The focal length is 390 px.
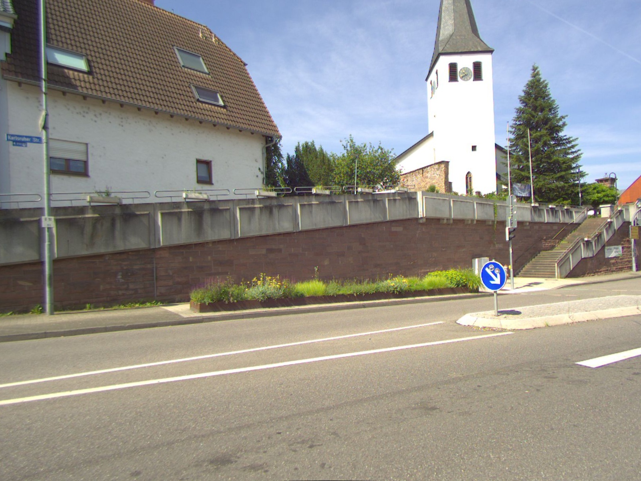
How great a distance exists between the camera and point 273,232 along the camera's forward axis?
561 inches

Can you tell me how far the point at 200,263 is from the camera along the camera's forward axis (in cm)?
1247

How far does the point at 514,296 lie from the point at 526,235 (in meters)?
16.0

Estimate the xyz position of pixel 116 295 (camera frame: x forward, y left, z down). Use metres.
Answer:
(10.87, 5.53, 1.44)

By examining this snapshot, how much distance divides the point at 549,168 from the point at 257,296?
37071 millimetres

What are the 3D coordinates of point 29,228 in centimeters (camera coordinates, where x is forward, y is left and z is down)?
(958, 691, -28)

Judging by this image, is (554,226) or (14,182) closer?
(14,182)

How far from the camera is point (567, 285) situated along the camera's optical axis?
1933 centimetres

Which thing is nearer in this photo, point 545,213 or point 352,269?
point 352,269

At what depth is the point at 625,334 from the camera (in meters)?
6.78

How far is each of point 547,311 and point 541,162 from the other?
1363 inches

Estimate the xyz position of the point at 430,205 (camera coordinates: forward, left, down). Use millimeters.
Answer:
(19918, -5577, -1696)

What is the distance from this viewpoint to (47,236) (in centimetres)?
973

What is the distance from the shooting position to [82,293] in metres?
10.4

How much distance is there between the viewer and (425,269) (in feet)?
66.0

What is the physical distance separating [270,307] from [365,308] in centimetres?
273

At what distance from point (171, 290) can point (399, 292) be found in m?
7.66

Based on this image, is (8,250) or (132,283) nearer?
(8,250)

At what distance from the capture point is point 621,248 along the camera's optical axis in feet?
104

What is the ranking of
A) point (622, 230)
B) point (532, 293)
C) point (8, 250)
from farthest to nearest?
point (622, 230) > point (532, 293) > point (8, 250)

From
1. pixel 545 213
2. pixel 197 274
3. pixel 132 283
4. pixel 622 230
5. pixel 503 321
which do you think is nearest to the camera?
pixel 503 321

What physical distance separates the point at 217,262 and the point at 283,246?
8.65 ft

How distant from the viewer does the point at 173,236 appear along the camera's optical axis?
11763 millimetres
